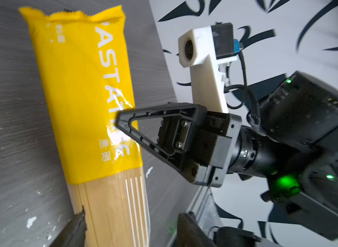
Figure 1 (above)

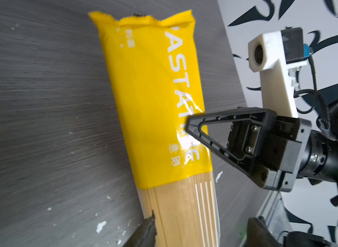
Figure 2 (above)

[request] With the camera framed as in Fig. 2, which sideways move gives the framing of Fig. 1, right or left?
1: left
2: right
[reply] 2: right
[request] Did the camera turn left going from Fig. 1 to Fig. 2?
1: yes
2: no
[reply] 1: yes
